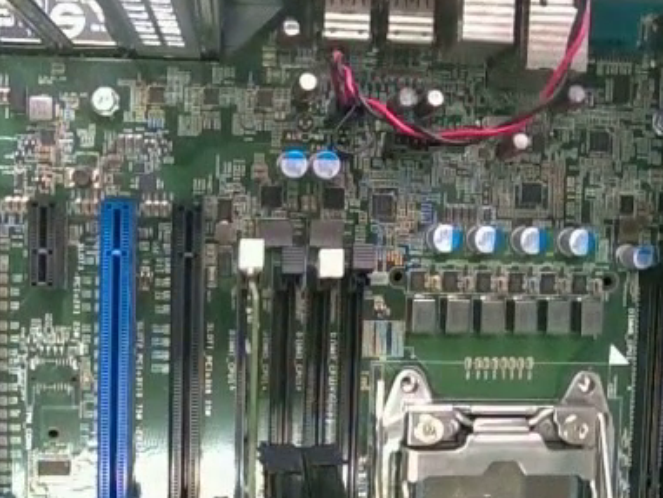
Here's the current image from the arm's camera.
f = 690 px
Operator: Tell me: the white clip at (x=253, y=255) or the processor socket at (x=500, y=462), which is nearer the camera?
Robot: That's the white clip.
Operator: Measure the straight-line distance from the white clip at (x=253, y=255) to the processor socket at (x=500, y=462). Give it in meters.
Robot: Just about 0.101 m.
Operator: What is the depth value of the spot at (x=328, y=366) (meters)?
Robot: It's 0.207 m away.
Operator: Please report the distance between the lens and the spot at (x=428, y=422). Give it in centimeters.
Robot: Roughly 20.7 cm from the viewpoint.
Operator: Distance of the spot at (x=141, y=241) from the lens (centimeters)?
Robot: Its depth is about 20.0 cm.
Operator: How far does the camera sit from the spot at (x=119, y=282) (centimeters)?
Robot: Close to 19.2 cm.
